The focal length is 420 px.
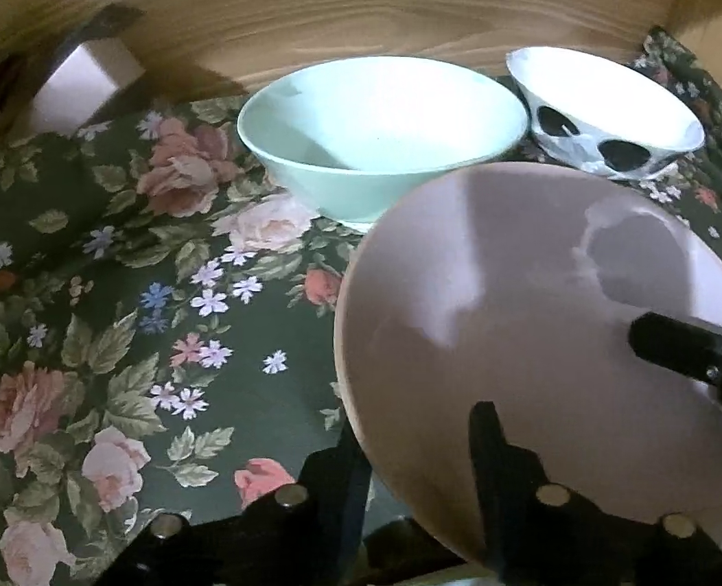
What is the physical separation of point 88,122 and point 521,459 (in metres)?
0.218

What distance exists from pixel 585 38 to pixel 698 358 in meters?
0.296

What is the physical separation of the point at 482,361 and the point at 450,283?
33mm

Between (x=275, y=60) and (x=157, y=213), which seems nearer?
(x=157, y=213)

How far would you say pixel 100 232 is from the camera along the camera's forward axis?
0.185m

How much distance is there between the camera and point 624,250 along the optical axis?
6.16 inches

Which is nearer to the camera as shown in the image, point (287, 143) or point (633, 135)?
point (287, 143)

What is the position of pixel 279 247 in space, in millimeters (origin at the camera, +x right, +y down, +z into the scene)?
(-39, -22, 199)

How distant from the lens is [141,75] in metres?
0.202

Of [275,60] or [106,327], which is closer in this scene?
[106,327]

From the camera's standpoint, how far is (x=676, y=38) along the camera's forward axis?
250mm

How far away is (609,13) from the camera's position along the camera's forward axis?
0.813 feet

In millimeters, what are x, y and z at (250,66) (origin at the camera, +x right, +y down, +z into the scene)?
(-76, -146, 239)

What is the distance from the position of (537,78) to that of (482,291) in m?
0.197

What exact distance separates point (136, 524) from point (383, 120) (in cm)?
25.2

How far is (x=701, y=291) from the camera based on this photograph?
133 millimetres

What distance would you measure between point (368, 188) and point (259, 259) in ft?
0.218

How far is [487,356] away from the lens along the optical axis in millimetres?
155

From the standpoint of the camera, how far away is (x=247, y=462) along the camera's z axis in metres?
0.147

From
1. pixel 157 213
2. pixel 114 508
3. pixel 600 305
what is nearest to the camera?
pixel 114 508

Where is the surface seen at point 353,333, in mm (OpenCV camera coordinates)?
(-2, 11, 118)

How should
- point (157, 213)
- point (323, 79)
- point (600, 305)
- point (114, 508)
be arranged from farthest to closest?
point (323, 79), point (157, 213), point (600, 305), point (114, 508)

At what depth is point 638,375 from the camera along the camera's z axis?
0.145 meters
